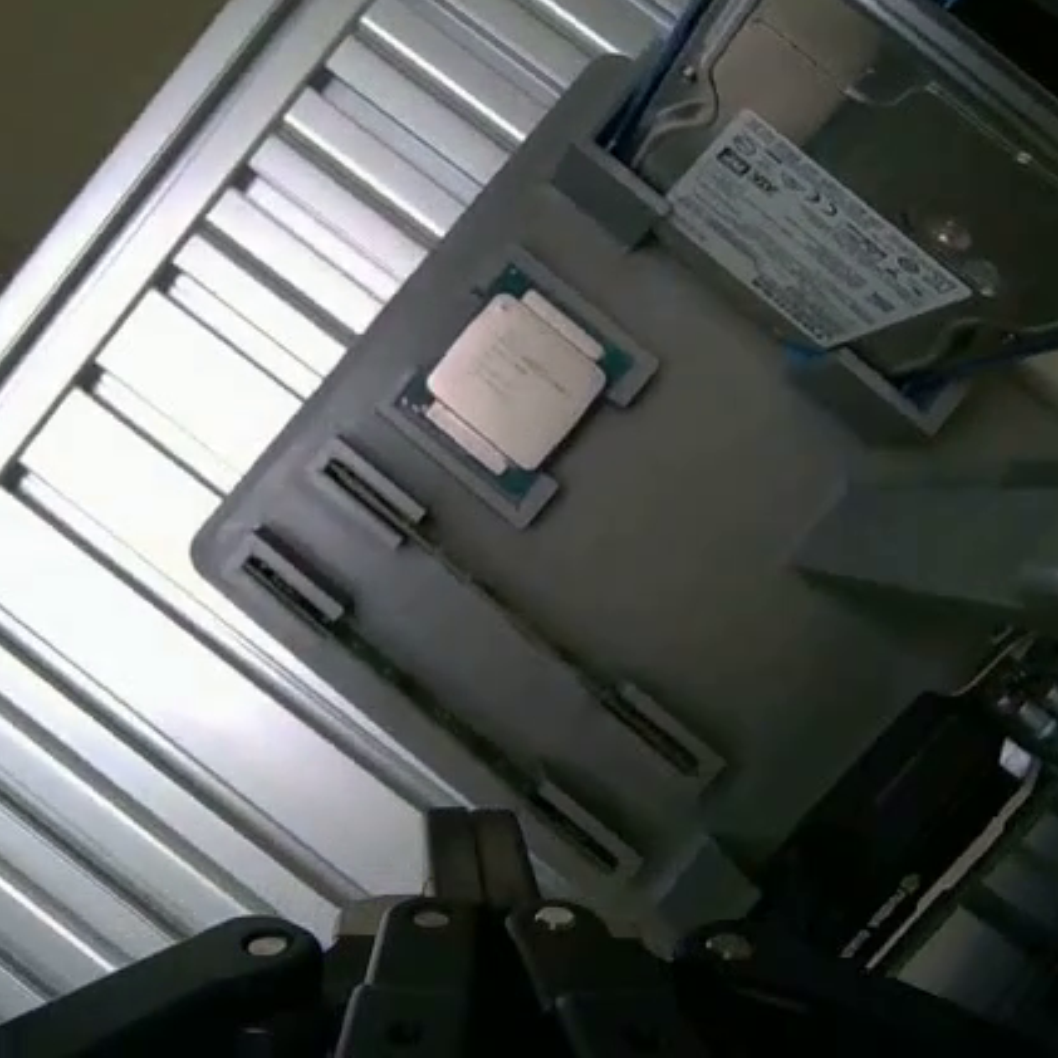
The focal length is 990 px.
Starting above the loose processor chip at (526,378), does the gripper need to move right in the image to reach the hard drive? yes
If the hard drive tows the loose processor chip at (526,378) behind it, which way is the pair heading in the image, right or left? right
If an editor dragged the two together until they overlapped, respecting occlusion by depth, which of the hard drive or the loose processor chip at (526,378) would get covered? the loose processor chip
